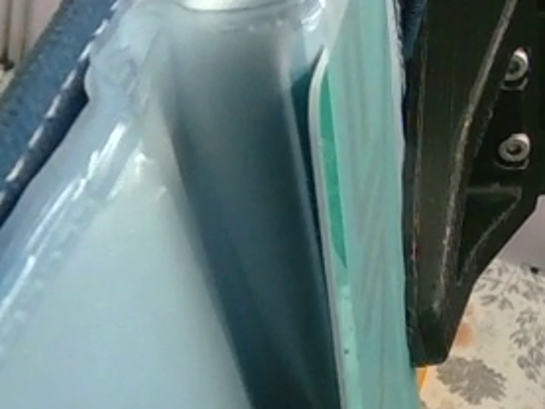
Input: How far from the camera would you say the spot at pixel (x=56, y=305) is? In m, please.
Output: 0.068 m or so.
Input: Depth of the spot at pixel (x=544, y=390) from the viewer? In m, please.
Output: Estimated at 0.701 m.
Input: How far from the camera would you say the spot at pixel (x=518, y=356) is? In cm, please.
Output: Looks like 73.1 cm.
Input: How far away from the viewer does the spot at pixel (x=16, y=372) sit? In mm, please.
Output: About 65 mm.
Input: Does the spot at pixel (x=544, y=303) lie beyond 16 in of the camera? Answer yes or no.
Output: Yes.
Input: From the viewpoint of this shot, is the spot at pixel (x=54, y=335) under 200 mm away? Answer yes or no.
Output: Yes.
